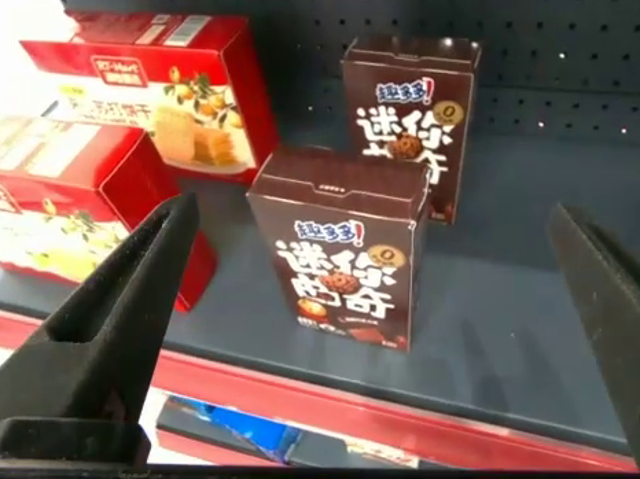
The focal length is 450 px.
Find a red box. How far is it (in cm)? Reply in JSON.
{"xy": [155, 73], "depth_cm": 36.1}
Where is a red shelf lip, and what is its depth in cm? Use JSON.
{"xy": [458, 442], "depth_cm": 30.4}
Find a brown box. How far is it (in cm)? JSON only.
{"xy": [339, 203], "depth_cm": 22.3}
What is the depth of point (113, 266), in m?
0.093
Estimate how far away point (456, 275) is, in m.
0.370
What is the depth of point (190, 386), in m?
0.357
